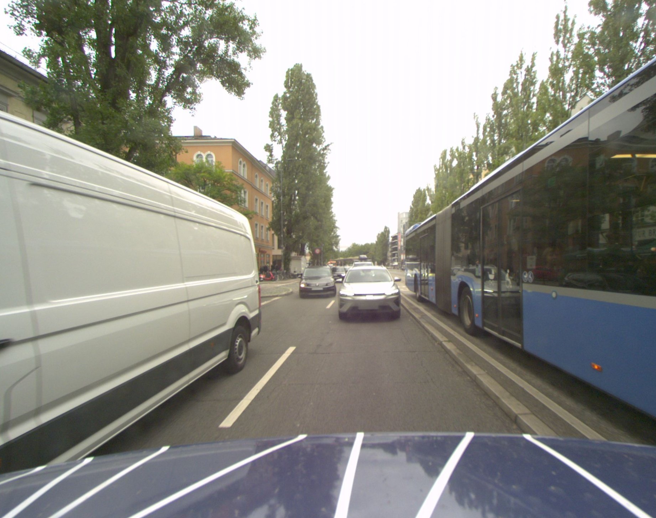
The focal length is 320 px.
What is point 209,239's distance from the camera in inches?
175

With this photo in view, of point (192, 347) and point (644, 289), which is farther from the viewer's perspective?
point (644, 289)

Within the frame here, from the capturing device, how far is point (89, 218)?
2.60 meters

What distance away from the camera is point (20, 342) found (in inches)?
78.8

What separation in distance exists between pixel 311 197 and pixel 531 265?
38.4m

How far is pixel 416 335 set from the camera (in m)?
7.33

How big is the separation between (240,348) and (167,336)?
75.4 inches

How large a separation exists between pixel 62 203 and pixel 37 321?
808 millimetres

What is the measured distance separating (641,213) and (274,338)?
7370 millimetres

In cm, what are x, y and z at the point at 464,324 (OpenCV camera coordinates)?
(291, 139, 656)

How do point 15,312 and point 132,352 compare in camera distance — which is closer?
point 15,312

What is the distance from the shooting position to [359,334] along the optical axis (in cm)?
789

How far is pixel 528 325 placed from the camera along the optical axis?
3554 millimetres

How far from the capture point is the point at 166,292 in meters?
3.34

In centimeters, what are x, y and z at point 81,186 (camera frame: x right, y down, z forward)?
(-178, -52, 261)

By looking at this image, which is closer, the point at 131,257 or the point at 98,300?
the point at 98,300

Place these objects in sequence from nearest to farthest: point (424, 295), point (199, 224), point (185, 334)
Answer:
point (185, 334)
point (199, 224)
point (424, 295)

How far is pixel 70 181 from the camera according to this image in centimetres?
253

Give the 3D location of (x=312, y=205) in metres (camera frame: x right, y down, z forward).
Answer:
(-1.62, -6.51, 40.51)

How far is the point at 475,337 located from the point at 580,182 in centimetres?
398

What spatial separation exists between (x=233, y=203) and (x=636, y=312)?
36.1 m

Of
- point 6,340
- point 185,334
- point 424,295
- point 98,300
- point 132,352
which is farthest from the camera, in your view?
point 424,295

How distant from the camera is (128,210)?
3.05m
